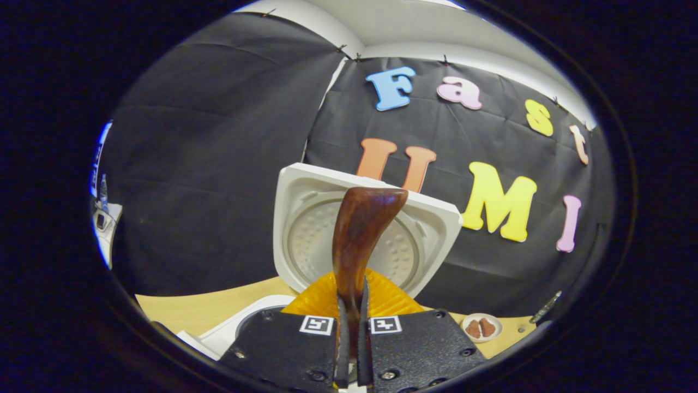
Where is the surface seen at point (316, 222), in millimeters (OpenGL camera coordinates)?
(-34, -27, -180)

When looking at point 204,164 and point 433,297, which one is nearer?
point 204,164

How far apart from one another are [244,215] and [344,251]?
715 mm

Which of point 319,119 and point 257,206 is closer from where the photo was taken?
point 257,206

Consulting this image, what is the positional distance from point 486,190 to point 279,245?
0.75 m

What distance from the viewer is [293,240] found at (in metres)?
0.19

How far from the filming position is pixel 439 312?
0.06 metres

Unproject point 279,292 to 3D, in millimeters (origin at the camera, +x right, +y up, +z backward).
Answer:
(-213, -323, -435)

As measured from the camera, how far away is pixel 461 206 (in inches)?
23.40

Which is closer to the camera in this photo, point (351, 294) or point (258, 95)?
point (351, 294)

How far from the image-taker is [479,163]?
0.57m

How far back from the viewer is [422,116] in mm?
669

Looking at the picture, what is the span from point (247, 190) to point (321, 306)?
69.3 cm

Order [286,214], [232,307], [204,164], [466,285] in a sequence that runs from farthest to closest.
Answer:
[466,285]
[204,164]
[232,307]
[286,214]

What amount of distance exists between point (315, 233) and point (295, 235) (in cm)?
2.5

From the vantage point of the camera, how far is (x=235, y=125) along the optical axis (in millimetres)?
520

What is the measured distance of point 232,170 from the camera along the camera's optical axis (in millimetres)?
570

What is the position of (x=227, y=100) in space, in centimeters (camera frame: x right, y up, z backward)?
(-47.0, 43.3, -44.5)

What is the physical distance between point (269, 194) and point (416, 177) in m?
0.63

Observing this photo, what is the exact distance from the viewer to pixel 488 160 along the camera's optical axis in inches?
21.90

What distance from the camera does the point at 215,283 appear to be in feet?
1.85

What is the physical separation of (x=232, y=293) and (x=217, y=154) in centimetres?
55.2

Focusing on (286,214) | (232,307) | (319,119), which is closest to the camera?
(286,214)
